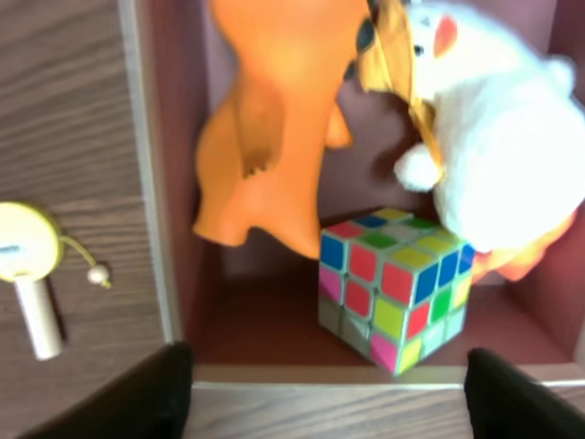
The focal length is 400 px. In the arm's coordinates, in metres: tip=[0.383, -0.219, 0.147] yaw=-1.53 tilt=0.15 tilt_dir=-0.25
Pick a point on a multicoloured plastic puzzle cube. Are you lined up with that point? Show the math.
Multicoloured plastic puzzle cube: pixel (396, 262)
Where the gripper would land: (321, 225)
Offset right in the image ≈ 0.032 m
Offset up in the image ≈ -0.008 m
Image right, in the arm's axes = (cos(yaw), sin(yaw)) = (cos(-1.53), sin(-1.53)) = (0.041, -0.999)
Image up, in the arm's axes = (-sin(yaw), cos(yaw)) = (0.999, 0.041)
Move = offset right · image right + offset up · image up = 0.032 · (0.041, -0.999) + (-0.008) · (0.999, 0.041) = (-0.007, -0.032) m
New position = tip + move = (0.383, -0.219) + (-0.007, -0.032) = (0.376, -0.251) m
Length of the move = √((-0.007)² + (-0.032)²) = 0.033 m
Lined up (within 0.02 m)? 0.033 ≥ 0.02, so no
